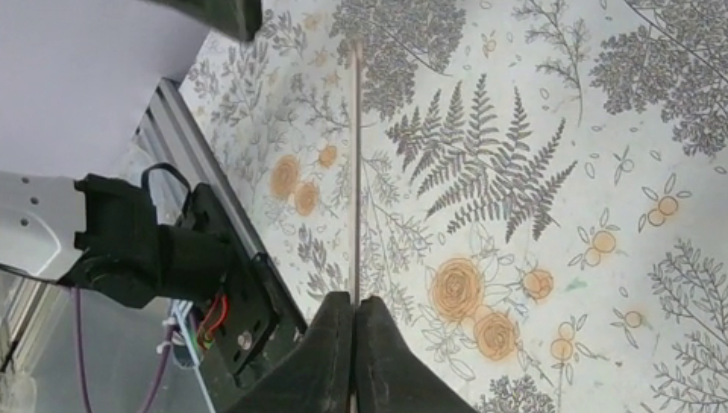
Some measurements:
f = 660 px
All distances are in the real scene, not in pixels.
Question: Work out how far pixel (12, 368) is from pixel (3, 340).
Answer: about 7.9cm

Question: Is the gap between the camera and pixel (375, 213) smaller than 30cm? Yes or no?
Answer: no

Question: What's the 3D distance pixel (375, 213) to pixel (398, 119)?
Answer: about 7.1cm

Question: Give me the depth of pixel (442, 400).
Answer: about 8.3cm

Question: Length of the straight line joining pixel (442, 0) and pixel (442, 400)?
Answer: about 43.0cm

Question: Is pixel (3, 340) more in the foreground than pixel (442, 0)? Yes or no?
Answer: no

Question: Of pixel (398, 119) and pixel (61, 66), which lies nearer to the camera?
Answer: pixel (398, 119)

